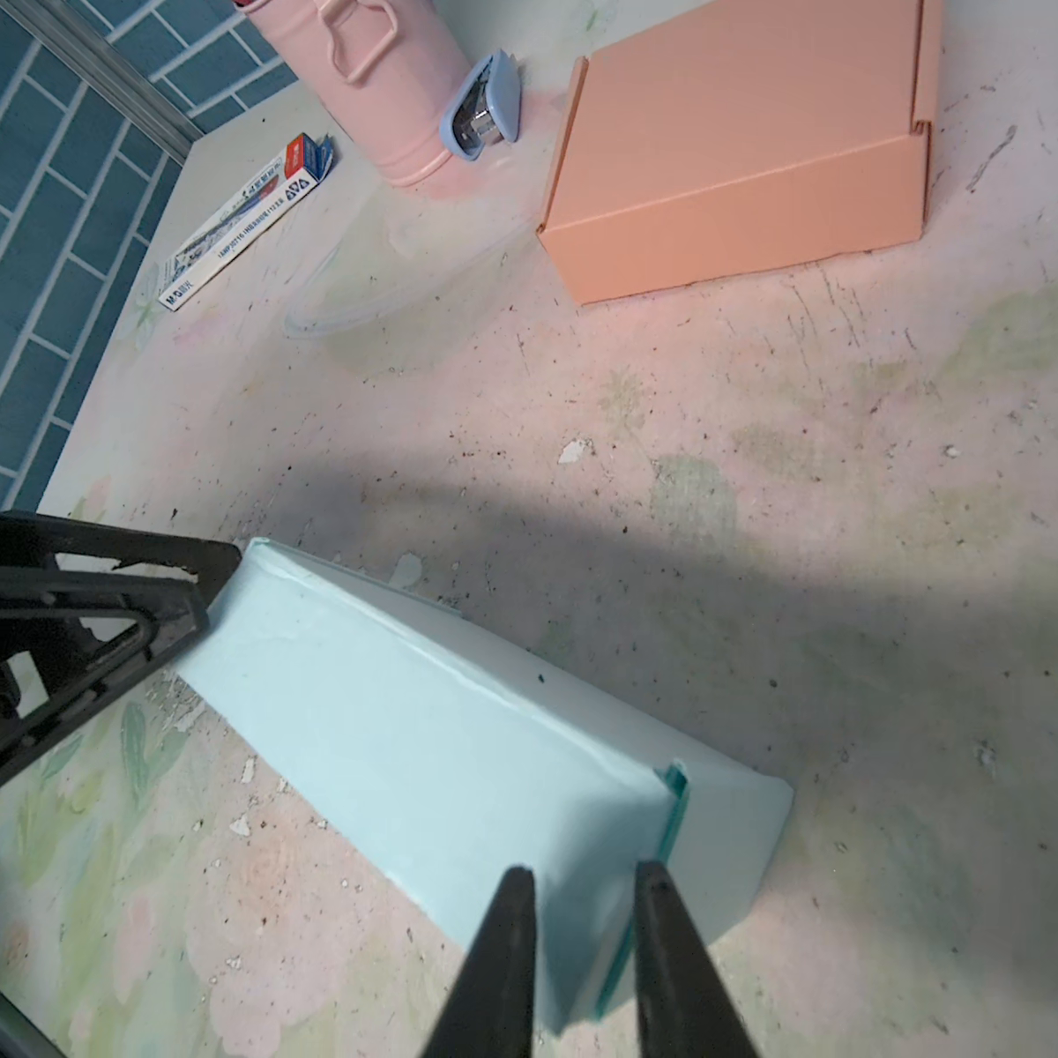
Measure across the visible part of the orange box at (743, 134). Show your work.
True size ≈ 15.2 cm
Opposite edges: (551, 169), (935, 100)
Size in pixels = √((935 - 551)² + (169 - 100)²) = 390 px
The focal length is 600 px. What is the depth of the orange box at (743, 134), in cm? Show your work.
Distance = focal length · true size / size in pixels = 600 · 15.2 / 390 = 23.4 cm
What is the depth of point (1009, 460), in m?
0.188
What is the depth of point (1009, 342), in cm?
19.9
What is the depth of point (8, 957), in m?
0.357
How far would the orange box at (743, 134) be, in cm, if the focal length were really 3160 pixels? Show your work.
Distance = focal length · true size / size in pixels = 3160 · 15.2 / 390 = 123.2 cm
